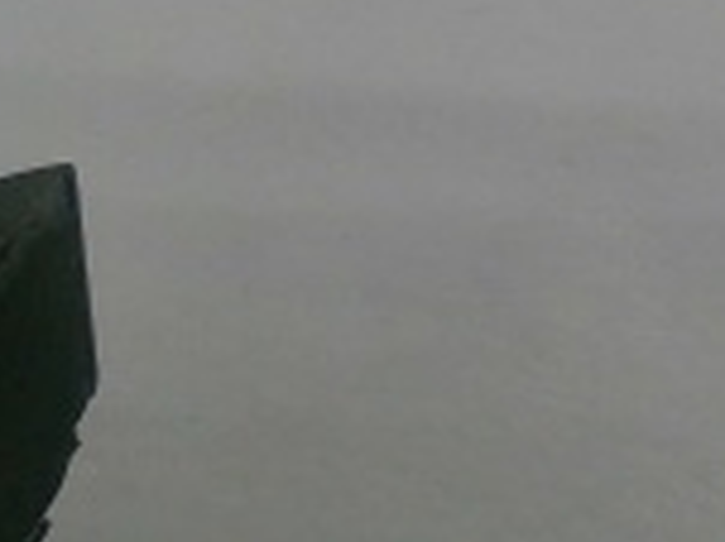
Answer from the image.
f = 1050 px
foreground pick, the surface at (x=415, y=74) vs the surface at (x=496, y=366):
the surface at (x=496, y=366)
depth to the surface at (x=69, y=530):
136 millimetres
measured distance the surface at (x=415, y=74) to the surface at (x=530, y=390):
61 millimetres
distance camera to the surface at (x=602, y=261):
160 millimetres
Euclidean the surface at (x=415, y=462)–the surface at (x=602, y=261):
44 millimetres
spatial distance the surface at (x=232, y=59) to the surface at (x=496, y=366):
71 millimetres
nearer the camera, the surface at (x=232, y=59) or the surface at (x=415, y=462):
the surface at (x=415, y=462)
distance camera to the surface at (x=530, y=390):
149 millimetres
